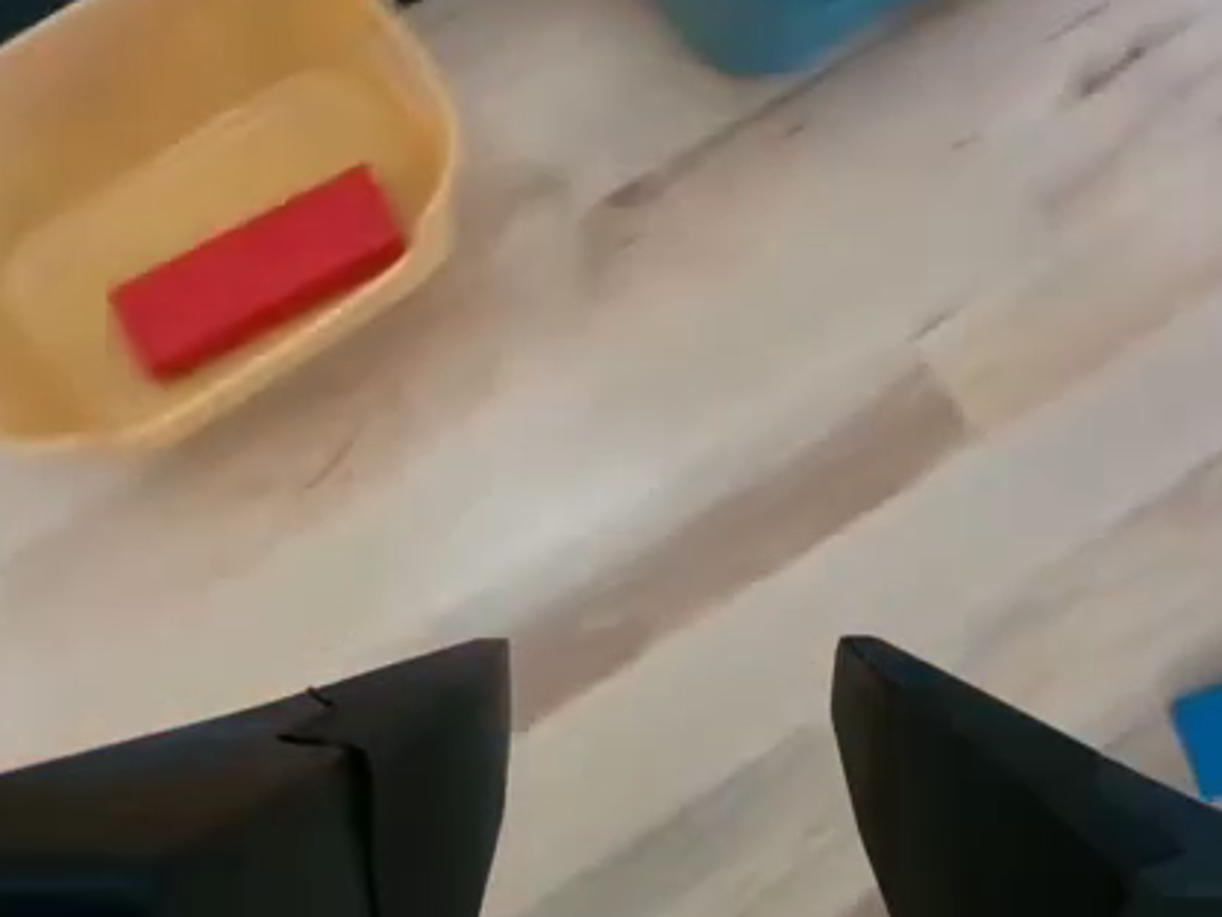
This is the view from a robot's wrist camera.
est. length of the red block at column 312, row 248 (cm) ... 9
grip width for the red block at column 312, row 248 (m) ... 0.03
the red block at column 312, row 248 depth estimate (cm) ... 29
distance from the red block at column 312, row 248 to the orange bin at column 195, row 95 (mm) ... 65
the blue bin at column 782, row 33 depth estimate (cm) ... 29
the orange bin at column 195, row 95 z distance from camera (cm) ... 30
